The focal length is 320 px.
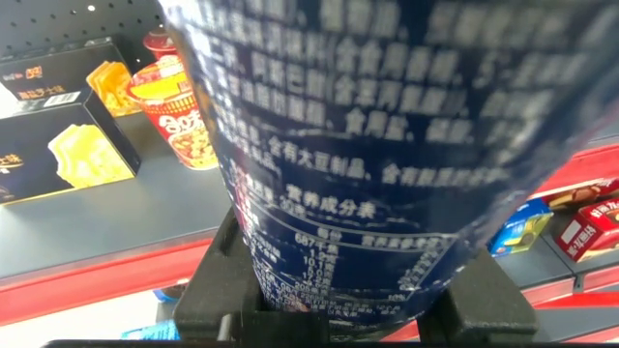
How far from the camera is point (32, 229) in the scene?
12.96 inches

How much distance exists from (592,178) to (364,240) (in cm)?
41.8

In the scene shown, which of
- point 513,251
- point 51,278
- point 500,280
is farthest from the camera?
point 513,251

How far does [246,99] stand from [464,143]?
0.03 meters

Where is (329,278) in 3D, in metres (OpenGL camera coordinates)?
(0.004, -0.020, -0.062)

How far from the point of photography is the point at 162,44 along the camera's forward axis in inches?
14.66

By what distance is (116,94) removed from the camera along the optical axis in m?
0.44

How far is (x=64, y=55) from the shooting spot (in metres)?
0.39

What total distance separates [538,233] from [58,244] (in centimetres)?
80.4

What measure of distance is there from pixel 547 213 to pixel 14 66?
2.875 ft

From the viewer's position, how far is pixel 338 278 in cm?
6.1

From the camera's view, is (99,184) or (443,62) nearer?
(443,62)

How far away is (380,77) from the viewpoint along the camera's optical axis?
3.2 cm

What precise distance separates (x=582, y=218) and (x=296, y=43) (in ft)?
2.71

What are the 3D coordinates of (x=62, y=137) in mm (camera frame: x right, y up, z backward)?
(-248, 38, -317)

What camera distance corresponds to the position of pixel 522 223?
61.4cm

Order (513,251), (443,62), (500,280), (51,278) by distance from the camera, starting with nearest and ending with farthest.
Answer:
(443,62), (500,280), (51,278), (513,251)

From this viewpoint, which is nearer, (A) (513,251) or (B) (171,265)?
(B) (171,265)

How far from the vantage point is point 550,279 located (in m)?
0.65

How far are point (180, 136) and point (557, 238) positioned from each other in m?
0.80

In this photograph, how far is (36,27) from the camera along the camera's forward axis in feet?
1.31

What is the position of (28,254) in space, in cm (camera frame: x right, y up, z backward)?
(-27.3, -7.7, -30.6)

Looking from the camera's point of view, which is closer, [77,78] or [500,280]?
[500,280]
